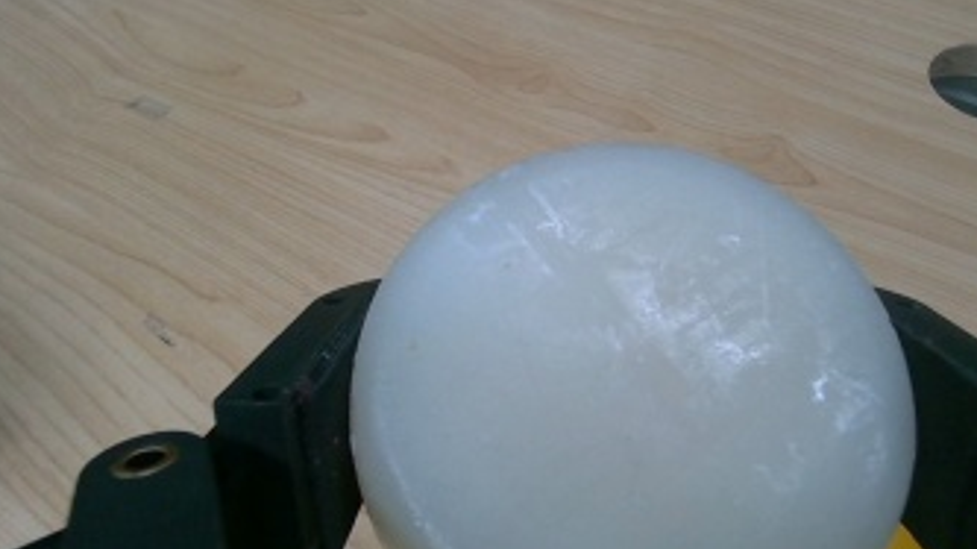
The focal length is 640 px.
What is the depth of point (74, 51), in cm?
31.5
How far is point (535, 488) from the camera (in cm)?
6.5
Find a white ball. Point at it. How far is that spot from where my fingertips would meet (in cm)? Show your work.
Where the fingertips would meet: pixel (606, 336), depth ~ 11.2 cm
White ball: pixel (632, 406), depth ~ 6.6 cm
Forward = object depth - fingertip depth = 6.6 - 11.2 = -4.6 cm
Right of the fingertips ~ -0.1 cm
Down from the fingertips ~ 0.5 cm
Distance = sqrt(forward**2 + right**2 + down**2) = sqrt((-4.6)**2 + (-0.1)**2 + 0.5**2) = 4.6 cm
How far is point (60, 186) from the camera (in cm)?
26.6
